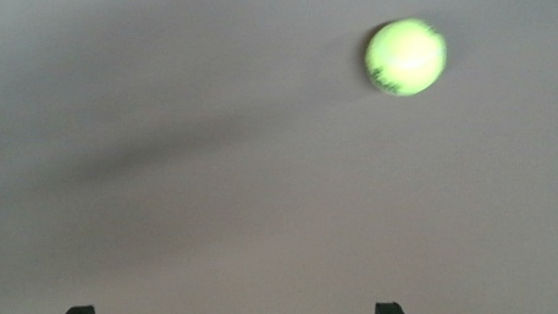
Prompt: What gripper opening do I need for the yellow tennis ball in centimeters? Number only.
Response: 7.0

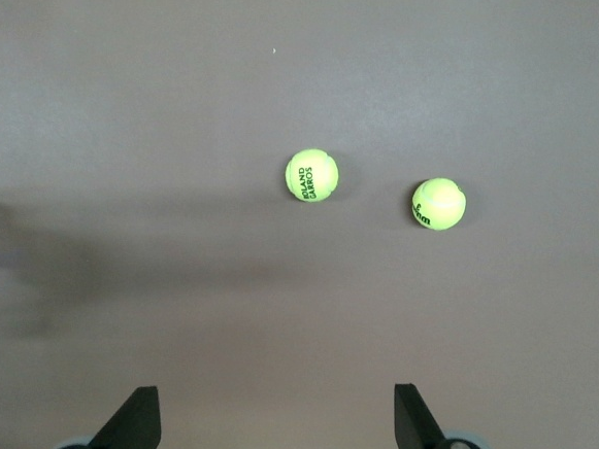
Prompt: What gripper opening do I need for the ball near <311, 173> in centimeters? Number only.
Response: 6.6

